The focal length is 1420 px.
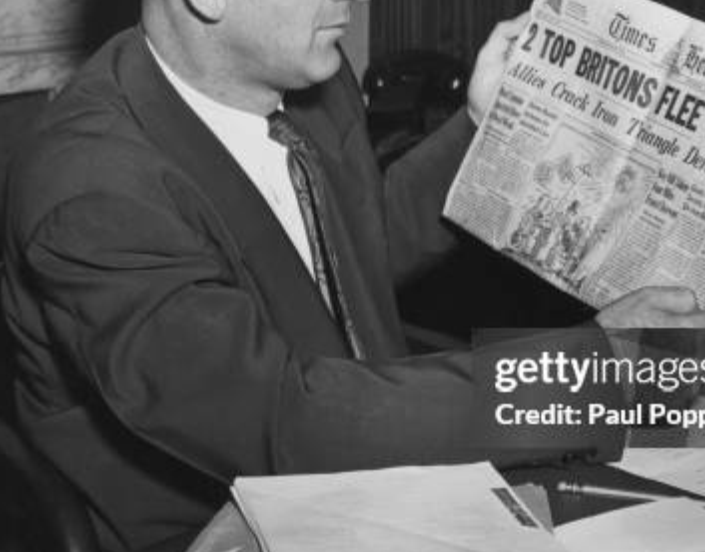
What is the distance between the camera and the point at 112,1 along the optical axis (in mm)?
2958

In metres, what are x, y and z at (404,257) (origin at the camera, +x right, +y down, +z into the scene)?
(0.07, -0.03, 2.03)

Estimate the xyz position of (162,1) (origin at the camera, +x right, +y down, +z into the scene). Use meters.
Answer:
(-0.22, -0.33, 1.68)

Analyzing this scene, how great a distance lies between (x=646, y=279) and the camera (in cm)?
156

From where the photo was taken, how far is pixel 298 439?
1.36 m

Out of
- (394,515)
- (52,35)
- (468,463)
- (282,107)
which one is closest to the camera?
(394,515)

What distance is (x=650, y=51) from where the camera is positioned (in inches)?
62.0

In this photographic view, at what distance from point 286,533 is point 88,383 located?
0.55 metres

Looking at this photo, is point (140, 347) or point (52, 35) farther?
point (52, 35)

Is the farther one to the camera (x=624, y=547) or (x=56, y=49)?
(x=56, y=49)

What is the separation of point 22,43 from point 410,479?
181cm

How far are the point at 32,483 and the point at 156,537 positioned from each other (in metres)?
0.18

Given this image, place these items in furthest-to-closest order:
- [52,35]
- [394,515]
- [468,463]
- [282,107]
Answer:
[52,35], [282,107], [468,463], [394,515]

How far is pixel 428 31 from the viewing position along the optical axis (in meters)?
3.47

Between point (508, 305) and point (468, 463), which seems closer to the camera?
point (468, 463)

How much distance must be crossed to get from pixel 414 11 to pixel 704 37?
6.47 ft

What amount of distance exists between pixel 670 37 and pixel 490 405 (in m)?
0.48

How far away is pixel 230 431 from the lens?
53.8 inches

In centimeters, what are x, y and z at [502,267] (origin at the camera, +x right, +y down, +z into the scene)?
(30, -2, 284)

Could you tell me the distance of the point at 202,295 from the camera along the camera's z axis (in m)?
1.39

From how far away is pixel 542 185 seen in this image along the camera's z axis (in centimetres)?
168

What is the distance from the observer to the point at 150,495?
5.18 ft

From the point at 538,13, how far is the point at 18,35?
4.56ft
